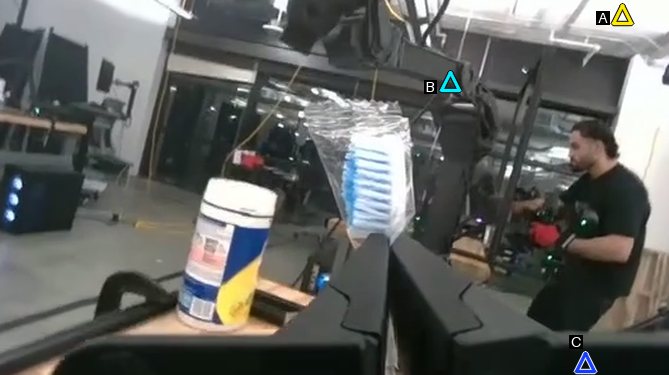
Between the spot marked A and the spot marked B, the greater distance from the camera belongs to the spot marked A.
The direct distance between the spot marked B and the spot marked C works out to 0.5 m.
